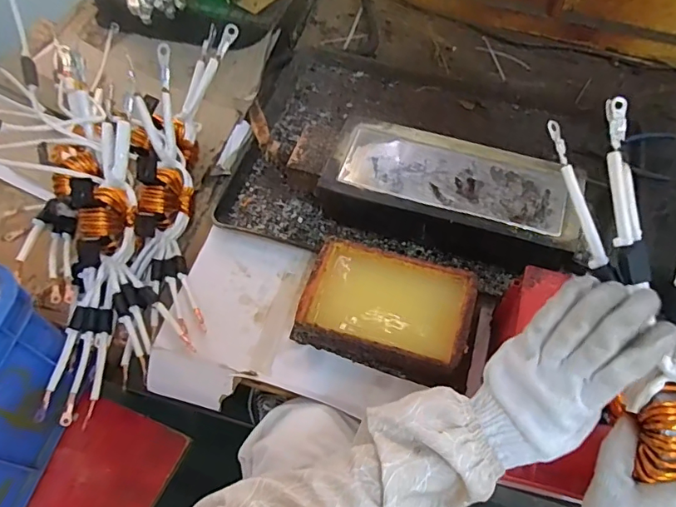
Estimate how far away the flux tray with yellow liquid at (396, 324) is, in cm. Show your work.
Edges: (301, 294), (473, 336)
Actual span ≈ 22.1 cm
Span in the image = √((473 - 301)² + (336 - 294)²) = 177 px
Focal length ≈ 490 px
Distance = focal length × actual span / span in the image = 490 × 22.1 / 177 = 61.2 cm
